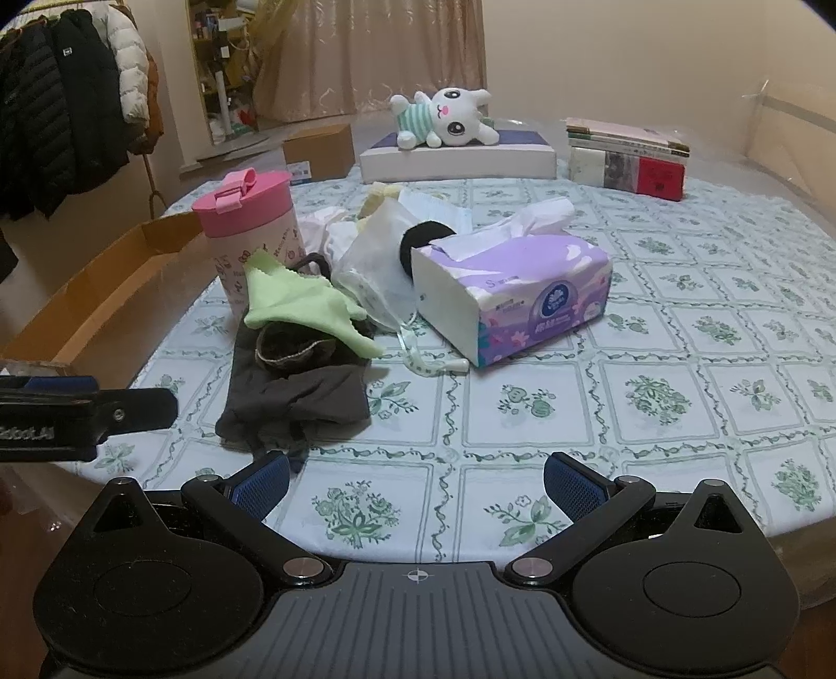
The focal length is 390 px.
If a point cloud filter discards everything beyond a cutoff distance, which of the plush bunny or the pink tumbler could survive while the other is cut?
the pink tumbler
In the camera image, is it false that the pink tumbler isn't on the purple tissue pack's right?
no
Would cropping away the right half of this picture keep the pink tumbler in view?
yes
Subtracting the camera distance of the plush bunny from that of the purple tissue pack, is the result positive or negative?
negative
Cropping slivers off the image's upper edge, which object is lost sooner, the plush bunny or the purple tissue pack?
the plush bunny
